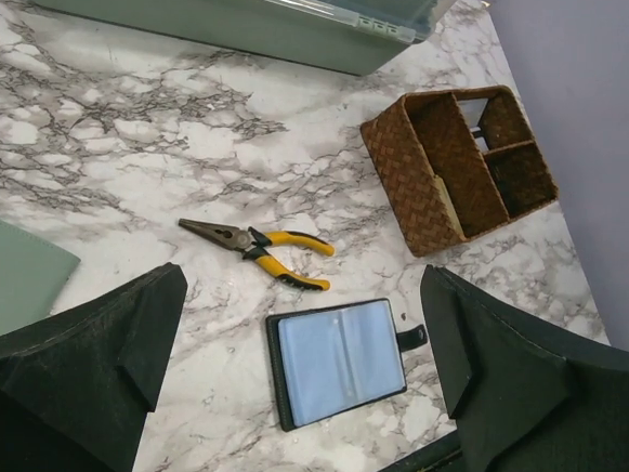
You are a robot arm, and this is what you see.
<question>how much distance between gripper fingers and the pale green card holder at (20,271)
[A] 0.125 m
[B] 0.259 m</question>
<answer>[B]</answer>
